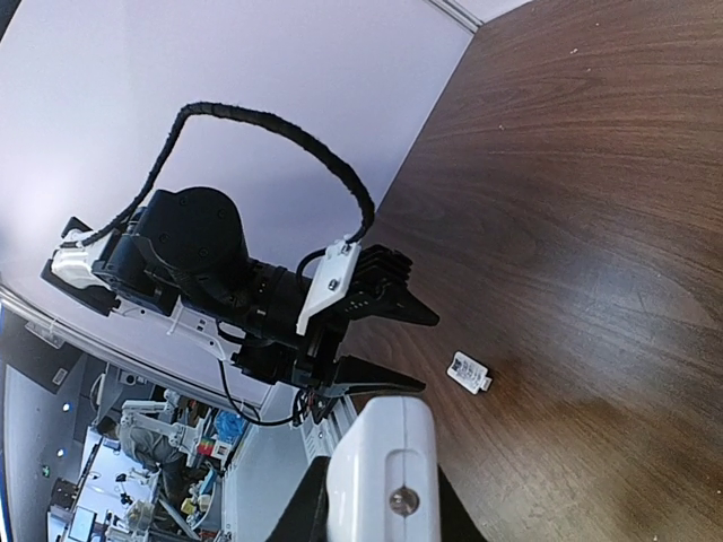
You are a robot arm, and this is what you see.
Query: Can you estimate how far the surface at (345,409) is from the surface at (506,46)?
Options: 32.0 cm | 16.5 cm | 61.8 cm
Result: 61.8 cm
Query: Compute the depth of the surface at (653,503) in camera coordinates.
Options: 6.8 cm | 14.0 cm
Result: 14.0 cm
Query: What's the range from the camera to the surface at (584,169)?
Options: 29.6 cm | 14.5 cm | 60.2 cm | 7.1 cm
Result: 29.6 cm
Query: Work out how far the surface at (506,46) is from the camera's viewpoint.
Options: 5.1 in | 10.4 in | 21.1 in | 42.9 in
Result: 21.1 in
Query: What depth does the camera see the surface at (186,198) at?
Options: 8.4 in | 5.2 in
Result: 8.4 in
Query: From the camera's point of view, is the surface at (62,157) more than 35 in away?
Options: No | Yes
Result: No
